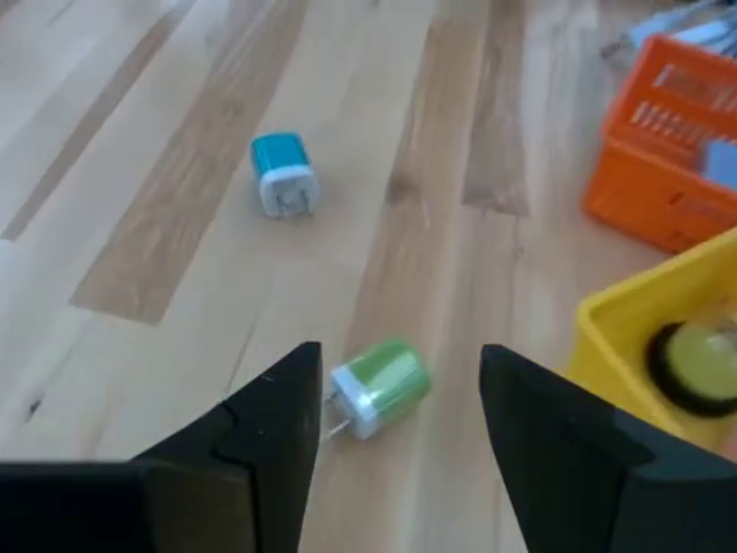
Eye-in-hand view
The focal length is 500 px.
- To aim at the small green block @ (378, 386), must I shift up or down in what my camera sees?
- down
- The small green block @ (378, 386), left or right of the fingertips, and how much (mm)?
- left by 2mm
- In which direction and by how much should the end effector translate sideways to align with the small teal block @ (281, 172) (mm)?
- left by 48mm
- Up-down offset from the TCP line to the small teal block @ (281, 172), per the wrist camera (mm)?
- up by 18mm
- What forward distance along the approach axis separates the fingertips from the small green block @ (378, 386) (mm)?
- 73mm
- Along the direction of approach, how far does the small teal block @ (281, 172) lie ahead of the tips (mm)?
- 159mm
